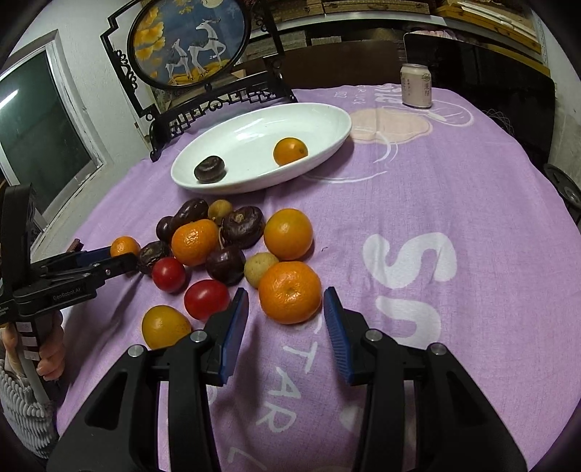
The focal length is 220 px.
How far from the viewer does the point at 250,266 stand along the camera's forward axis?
14.9 cm

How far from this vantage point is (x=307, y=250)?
15.7cm

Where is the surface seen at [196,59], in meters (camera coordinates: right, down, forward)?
(-0.215, -0.422, 0.370)

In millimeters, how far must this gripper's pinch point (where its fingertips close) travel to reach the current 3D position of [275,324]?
23

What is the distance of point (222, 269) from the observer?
0.154 meters

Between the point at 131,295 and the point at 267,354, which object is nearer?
the point at 267,354

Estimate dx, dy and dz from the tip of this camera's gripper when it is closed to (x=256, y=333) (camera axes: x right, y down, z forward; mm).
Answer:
(-21, 25, 5)

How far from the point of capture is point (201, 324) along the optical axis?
0.146 m

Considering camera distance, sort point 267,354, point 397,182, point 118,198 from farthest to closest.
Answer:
point 118,198 → point 397,182 → point 267,354

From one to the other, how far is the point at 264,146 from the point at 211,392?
0.999 ft

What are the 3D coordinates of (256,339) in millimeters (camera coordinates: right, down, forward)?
(-20, 65, 131)

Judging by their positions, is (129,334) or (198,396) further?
(129,334)

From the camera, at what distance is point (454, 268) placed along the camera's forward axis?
121 millimetres

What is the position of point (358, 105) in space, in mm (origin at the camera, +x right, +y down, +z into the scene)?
(143, -263, 374)

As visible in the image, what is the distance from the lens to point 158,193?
1.003 ft

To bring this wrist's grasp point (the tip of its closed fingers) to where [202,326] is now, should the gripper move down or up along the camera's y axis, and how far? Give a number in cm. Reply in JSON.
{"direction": "down", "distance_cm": 2.8}

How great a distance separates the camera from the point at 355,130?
0.295 meters

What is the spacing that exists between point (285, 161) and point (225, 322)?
175mm

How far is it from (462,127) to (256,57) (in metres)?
1.176

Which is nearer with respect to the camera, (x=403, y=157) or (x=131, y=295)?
(x=131, y=295)

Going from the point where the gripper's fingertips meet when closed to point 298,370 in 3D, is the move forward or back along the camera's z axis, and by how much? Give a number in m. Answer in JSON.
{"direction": "back", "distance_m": 0.018}

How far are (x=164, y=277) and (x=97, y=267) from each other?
0.069 m

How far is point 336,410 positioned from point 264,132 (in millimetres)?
378

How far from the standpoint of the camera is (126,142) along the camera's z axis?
105.9 centimetres

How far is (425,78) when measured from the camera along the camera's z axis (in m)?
0.277

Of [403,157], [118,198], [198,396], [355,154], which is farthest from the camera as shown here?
[118,198]

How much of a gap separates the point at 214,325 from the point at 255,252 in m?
0.097
